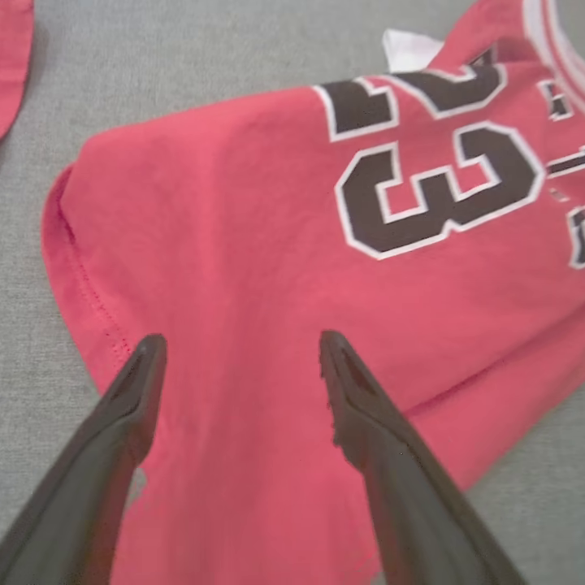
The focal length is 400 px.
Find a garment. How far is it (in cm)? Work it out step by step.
Location: (426, 210)
Endpoints: (337, 82), (476, 479)
Span in pixels = √((476 − 337)² + (479 − 82)²) = 421 px
Physical span ≈ 16.3 cm
Distance = focal length × physical span ÷ span in pixels = 400 × 16.3 ÷ 421 = 15.5 cm
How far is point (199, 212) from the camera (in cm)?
13.7
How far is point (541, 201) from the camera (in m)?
0.15
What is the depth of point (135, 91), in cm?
19.9
